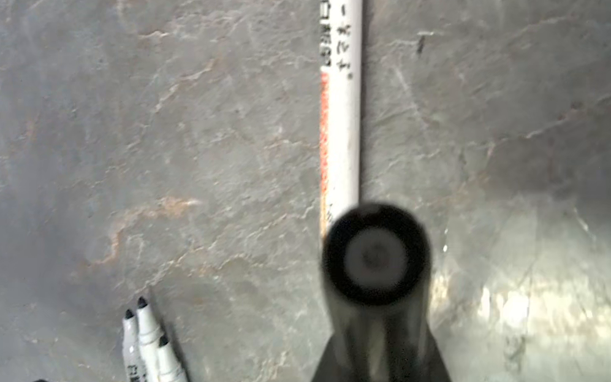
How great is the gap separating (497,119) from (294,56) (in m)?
0.079

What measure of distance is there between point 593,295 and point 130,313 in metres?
0.263

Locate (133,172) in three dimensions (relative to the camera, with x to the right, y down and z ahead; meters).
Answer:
(-0.095, -0.012, 0.257)

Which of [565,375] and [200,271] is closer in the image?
[565,375]

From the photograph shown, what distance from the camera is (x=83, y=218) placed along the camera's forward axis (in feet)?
1.040

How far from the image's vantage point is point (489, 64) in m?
0.109

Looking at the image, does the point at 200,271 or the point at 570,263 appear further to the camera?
the point at 200,271

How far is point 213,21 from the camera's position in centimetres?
17.9

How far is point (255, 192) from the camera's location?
7.59 inches

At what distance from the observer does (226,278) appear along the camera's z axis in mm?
226

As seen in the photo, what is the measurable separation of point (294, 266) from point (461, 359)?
7.7 cm

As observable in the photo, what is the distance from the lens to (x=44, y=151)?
330 millimetres

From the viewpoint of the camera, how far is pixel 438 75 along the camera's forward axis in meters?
0.120

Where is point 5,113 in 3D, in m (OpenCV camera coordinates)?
(-0.225, -0.059, 0.358)

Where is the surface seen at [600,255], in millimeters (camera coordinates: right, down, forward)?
(82, 17, 106)

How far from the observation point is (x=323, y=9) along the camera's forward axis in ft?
0.409

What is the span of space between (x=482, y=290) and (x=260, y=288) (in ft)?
0.361

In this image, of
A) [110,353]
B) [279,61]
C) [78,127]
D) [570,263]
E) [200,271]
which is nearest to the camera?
[570,263]

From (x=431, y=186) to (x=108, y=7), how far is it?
0.644 feet

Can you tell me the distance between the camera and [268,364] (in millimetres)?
223

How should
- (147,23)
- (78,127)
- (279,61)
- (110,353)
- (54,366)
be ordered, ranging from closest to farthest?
1. (279,61)
2. (147,23)
3. (78,127)
4. (110,353)
5. (54,366)

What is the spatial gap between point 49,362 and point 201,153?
12.86 inches

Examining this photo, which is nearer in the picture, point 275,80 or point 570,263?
point 570,263
